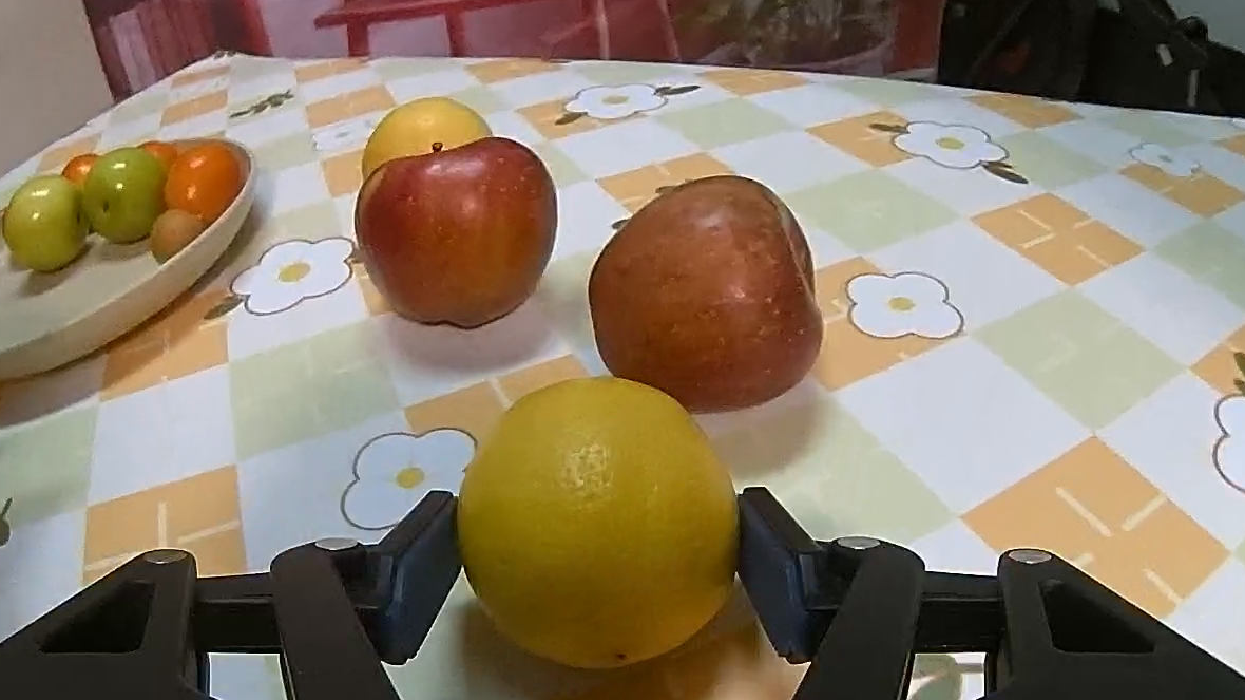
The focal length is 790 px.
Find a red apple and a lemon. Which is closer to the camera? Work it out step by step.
Red apple: at (455, 230), depth ≈ 22.5 cm
Lemon: at (595, 502), depth ≈ 11.6 cm
Depths: 11.6 < 22.5
Closer to the camera: lemon
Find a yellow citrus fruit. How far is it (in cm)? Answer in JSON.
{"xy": [425, 116], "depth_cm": 28.5}
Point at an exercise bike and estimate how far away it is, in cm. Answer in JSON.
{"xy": [1053, 1], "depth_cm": 100.6}
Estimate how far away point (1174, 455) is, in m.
0.176
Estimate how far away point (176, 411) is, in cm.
24.1
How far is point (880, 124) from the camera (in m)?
0.368
